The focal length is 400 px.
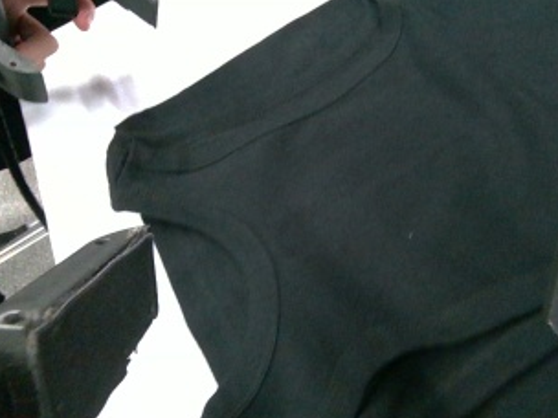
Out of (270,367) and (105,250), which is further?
(270,367)

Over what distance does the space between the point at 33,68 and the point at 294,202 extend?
0.157 metres

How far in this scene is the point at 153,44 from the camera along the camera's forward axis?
1.227ft

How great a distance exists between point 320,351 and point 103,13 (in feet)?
1.416

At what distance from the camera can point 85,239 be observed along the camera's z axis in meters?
0.260

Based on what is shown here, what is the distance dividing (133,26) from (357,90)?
267 mm

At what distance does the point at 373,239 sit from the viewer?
0.191 m

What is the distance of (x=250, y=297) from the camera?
0.660 feet

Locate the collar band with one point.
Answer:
(270, 127)

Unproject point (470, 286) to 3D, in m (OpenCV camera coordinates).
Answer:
(0.082, 0.033, 0.164)

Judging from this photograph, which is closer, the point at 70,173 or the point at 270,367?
the point at 270,367

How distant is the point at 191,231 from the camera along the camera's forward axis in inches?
9.38

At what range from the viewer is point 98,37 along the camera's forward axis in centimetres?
41.4

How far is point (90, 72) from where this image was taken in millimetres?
378

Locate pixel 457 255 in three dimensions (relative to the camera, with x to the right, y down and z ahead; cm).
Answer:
(8.1, 2.1, 17.3)

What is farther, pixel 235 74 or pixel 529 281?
pixel 235 74

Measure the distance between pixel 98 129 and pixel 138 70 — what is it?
6.9 centimetres

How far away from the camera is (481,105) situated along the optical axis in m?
0.220
